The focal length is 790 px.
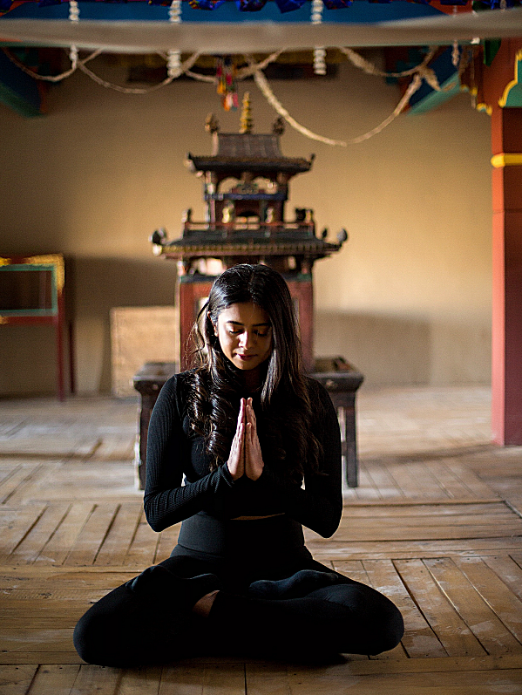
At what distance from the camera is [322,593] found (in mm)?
1842

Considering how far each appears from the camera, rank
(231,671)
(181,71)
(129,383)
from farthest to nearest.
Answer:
(129,383), (181,71), (231,671)

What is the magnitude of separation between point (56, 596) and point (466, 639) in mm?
1176

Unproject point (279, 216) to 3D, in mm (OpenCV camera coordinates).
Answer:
(89, -637, 3834)

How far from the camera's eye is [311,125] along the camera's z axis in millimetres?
6492

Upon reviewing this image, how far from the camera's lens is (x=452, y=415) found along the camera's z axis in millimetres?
5273

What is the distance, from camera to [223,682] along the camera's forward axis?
5.91 ft

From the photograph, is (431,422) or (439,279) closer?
(431,422)

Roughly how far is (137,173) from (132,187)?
118 millimetres

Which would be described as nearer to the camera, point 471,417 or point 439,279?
point 471,417

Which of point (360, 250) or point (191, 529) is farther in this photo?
point (360, 250)

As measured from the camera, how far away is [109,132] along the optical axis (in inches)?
252

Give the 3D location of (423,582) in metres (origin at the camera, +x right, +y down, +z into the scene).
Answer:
(0.50, 0.72, 2.42)

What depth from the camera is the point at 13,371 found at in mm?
6434

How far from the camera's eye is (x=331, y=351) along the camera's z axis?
666cm

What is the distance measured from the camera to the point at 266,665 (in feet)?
6.17

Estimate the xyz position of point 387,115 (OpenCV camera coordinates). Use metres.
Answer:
(1.05, -1.92, 6.53)

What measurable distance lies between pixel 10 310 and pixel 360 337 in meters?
2.89

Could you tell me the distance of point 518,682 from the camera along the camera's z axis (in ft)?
5.88

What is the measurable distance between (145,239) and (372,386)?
225 centimetres

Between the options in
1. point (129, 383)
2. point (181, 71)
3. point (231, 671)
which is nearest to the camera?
point (231, 671)

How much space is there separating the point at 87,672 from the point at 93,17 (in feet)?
11.6

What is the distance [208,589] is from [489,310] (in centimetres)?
540
